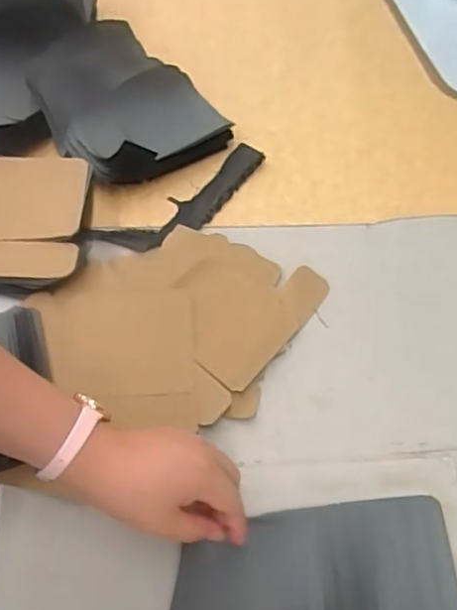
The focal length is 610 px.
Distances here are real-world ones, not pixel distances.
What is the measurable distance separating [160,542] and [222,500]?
0.075m

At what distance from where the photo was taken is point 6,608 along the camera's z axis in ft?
1.428

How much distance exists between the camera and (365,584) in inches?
17.52

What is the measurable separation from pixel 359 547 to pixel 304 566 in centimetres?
4.6

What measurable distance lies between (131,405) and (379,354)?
0.738ft

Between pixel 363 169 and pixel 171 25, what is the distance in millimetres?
284

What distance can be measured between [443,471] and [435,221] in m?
0.251

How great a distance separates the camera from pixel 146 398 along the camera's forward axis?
499 millimetres

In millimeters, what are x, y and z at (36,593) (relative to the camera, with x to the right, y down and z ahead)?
(-141, 213, 441)

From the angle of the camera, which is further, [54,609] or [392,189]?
[392,189]

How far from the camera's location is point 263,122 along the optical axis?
664 mm

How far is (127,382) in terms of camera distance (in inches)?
19.85

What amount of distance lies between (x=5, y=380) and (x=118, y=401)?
129 mm

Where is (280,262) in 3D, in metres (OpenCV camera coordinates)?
(0.050, -0.038, 0.580)

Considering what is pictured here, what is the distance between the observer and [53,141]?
2.042ft

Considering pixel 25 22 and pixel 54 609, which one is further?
pixel 25 22

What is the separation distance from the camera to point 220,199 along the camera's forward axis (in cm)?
61.3

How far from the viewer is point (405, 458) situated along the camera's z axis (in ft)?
1.625

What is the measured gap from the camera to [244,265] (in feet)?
1.847

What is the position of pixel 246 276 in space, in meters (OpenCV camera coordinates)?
(0.017, -0.024, 0.557)
